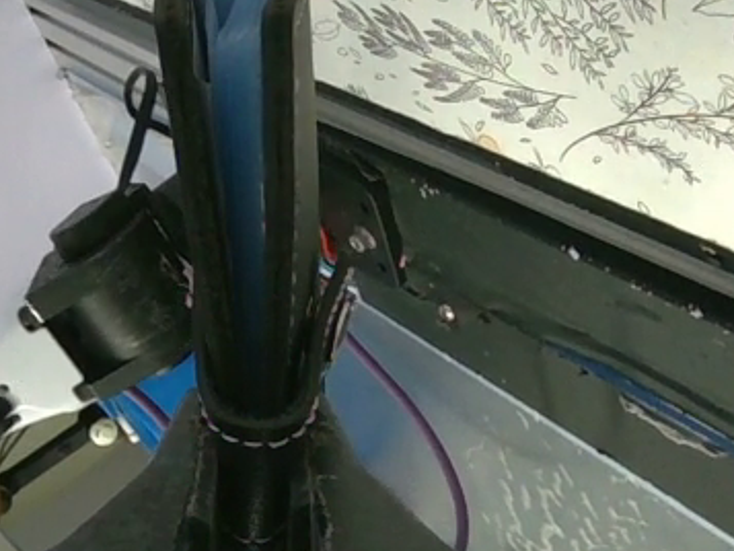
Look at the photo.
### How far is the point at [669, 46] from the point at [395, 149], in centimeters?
~16.1 cm

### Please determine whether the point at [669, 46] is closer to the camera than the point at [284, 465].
no

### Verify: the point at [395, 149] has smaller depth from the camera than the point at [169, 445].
no

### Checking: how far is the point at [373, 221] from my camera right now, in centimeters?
~42.7 cm

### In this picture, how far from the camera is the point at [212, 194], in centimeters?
~9.8 cm

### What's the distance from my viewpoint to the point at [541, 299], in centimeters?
~37.7 cm

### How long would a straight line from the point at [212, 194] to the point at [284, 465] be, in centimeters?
~3.4 cm

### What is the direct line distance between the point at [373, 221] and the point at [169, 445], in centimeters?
~32.2 cm

